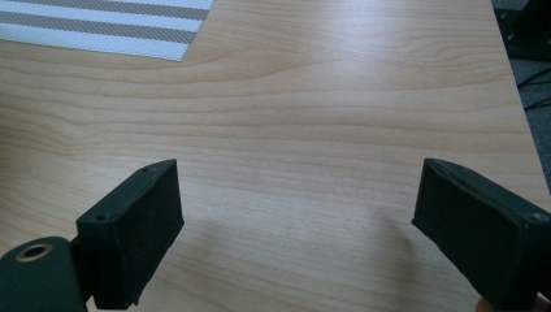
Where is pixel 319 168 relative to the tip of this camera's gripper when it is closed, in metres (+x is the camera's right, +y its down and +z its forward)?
(0.010, -0.001, 0.011)

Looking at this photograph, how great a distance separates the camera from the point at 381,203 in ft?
0.374

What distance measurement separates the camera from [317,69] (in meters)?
0.153

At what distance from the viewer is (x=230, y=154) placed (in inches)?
5.03

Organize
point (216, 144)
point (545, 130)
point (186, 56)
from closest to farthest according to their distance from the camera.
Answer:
point (216, 144), point (186, 56), point (545, 130)

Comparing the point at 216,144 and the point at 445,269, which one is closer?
the point at 445,269

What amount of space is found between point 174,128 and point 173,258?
0.200ft

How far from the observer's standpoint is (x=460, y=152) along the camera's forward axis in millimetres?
124

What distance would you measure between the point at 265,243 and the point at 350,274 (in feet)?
0.107

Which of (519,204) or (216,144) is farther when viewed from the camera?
(216,144)

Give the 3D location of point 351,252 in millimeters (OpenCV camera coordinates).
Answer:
(28, 36, 105)

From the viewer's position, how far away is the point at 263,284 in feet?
0.329

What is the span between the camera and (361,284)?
0.099 metres

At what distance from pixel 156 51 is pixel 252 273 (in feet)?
0.443

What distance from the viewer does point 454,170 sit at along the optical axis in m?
0.079

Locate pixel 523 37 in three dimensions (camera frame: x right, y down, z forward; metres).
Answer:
(1.032, -0.494, 1.169)

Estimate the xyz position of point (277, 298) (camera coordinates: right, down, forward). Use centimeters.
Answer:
(0.1, 5.0, 9.8)

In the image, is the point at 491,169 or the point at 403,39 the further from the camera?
the point at 403,39

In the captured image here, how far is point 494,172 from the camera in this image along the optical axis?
4.69 inches

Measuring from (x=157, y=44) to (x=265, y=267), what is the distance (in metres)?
0.140

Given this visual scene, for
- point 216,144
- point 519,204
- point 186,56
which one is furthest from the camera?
point 186,56

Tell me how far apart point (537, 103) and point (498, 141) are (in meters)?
1.242

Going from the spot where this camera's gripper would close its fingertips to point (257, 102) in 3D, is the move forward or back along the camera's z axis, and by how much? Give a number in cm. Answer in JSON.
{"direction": "forward", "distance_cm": 3.0}

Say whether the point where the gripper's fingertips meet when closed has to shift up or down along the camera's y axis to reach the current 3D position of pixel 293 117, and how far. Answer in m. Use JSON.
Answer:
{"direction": "up", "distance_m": 0.025}

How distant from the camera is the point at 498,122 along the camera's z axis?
0.431 ft

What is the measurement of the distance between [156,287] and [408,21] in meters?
0.192

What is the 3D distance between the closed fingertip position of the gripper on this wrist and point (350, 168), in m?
0.026
